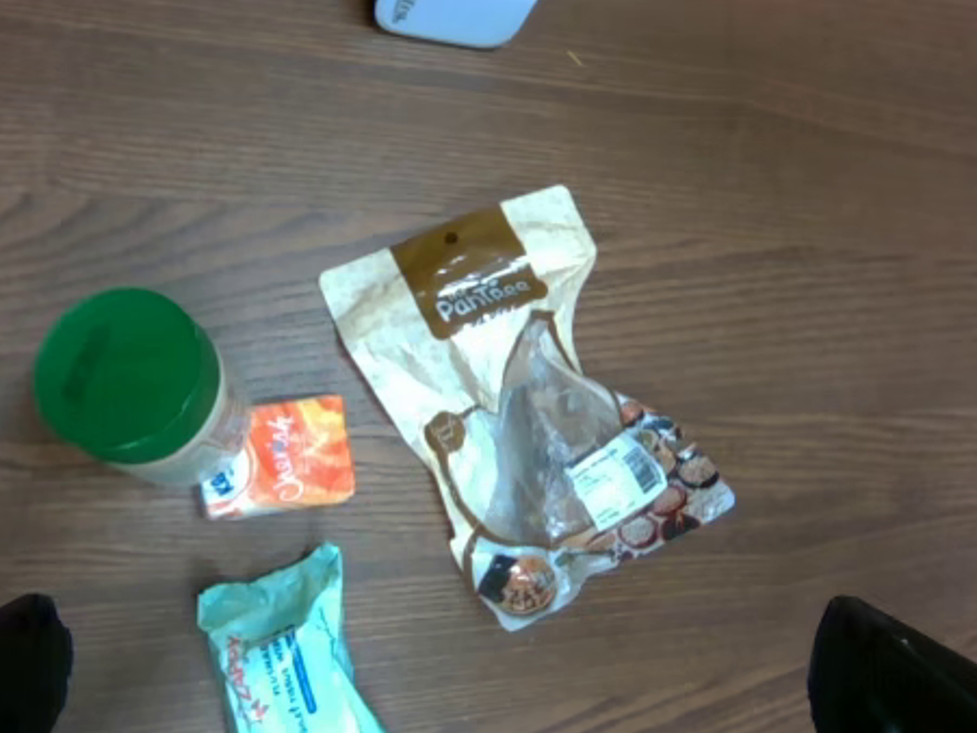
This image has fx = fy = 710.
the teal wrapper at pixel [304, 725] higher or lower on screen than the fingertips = lower
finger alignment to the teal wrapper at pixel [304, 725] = left 0.05 meters; down 0.22 meters
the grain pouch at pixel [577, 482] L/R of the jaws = right
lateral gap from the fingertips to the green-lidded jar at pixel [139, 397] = left 0.10 meters
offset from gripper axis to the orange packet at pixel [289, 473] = left 0.06 meters; down 0.12 meters
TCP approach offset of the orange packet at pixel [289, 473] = 0.22 meters
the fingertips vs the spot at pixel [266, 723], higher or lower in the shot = higher
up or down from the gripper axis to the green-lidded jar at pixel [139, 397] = down
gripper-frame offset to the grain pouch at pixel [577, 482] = right 0.09 meters; down 0.14 meters; forward 0.25 meters
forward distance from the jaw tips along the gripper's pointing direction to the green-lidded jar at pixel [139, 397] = 0.16 meters
